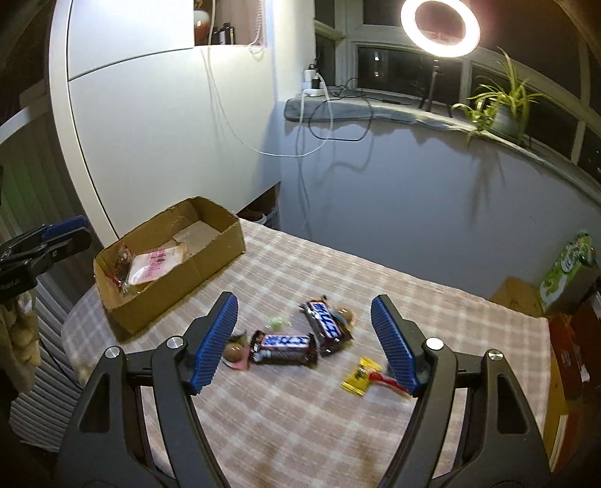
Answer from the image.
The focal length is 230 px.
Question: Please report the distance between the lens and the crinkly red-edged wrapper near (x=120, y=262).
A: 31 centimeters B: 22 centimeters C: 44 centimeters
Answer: A: 31 centimeters

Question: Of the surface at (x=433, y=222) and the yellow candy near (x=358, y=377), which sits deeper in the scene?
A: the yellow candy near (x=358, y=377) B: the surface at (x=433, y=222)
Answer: B: the surface at (x=433, y=222)

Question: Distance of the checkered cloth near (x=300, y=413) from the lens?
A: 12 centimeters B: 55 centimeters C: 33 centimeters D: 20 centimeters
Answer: D: 20 centimeters

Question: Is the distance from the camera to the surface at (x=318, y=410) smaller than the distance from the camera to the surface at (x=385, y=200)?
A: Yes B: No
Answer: A: Yes

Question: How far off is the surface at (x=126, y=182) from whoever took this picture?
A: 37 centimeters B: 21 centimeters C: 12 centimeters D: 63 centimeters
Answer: A: 37 centimeters

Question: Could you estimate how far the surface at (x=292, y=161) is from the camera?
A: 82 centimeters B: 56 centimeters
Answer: A: 82 centimeters

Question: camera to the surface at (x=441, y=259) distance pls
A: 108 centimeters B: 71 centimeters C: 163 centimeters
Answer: B: 71 centimeters

